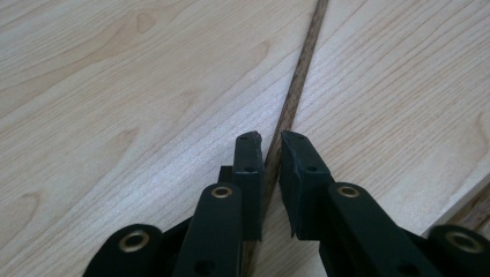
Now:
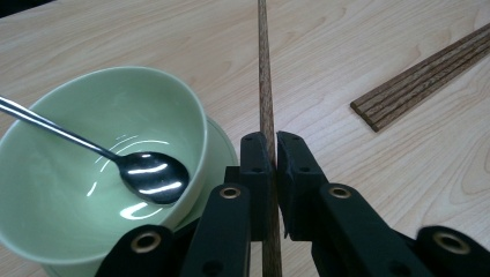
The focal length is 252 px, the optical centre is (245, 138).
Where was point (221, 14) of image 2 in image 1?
[47, 46]
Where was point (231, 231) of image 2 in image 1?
on the gripper
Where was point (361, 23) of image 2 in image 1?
[349, 56]
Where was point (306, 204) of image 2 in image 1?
on the gripper
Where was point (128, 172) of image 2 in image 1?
out of view
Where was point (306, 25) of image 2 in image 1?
[227, 69]
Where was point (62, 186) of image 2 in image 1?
out of view
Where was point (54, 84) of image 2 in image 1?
out of view
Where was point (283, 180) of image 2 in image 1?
on the gripper
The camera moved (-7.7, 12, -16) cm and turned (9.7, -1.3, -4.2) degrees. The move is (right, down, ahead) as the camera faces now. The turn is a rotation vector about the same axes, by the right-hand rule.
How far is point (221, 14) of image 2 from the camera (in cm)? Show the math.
Match in image 1: (47, 46)
Lens distortion: small
Without the rotation = (47, 46) rotated by (-9.7, 1.3, 4.2) degrees = (71, 80)
Shift in x = 71 - 221 = -150 px
Pixels from centre = 71 - 245 = -174 px
Depth = (focal length · move right - pixels from centre · move ahead) / shift = (252 · (-7.7) - (-174) · (-16)) / (-150) = (-1940.4 - 2784) / (-150) = -4724.4 / (-150) = 31.5 cm
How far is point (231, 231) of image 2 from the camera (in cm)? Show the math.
Match in image 1: it moves with the camera, so can't triangulate
Estimated depth ≈ 5.8 cm
